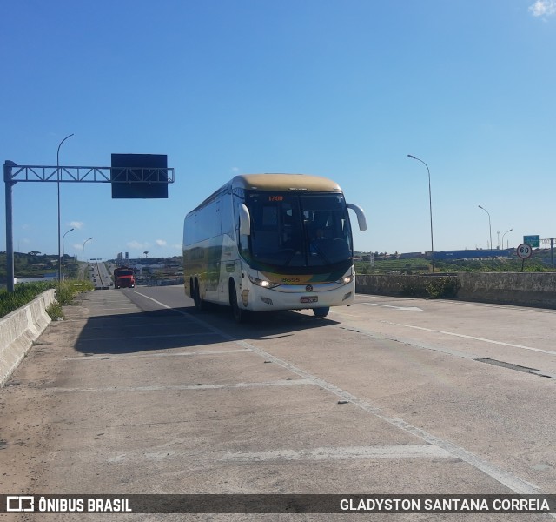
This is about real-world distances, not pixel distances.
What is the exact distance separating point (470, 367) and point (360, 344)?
317cm

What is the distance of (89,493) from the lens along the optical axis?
4934mm

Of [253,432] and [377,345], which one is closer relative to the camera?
[253,432]

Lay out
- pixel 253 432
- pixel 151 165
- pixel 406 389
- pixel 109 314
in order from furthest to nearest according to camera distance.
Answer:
pixel 151 165, pixel 109 314, pixel 406 389, pixel 253 432

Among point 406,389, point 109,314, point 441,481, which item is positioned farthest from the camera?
point 109,314

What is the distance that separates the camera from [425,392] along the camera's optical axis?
7957 millimetres

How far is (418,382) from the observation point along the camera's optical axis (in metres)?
8.60

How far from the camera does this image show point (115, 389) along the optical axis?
29.6 feet

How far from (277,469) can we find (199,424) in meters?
1.77

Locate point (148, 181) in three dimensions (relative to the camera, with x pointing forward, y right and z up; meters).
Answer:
(36.16, -7.18, 4.42)

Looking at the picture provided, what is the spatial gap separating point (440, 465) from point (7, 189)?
30708 mm

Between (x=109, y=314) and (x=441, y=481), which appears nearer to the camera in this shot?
(x=441, y=481)

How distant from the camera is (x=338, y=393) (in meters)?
8.12

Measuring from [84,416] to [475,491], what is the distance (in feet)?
15.0

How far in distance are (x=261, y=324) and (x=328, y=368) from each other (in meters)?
7.04

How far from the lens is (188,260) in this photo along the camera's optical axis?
2545cm

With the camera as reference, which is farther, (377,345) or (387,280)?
(387,280)

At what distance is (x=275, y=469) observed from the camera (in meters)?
5.32

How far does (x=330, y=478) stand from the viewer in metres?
5.04

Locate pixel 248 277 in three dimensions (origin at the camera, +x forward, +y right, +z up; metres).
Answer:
(15.05, -0.67, -0.39)

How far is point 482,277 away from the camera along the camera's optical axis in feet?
74.9

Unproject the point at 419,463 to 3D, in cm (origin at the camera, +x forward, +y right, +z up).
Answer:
(533, 116, -166)

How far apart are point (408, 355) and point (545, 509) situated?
21.0ft
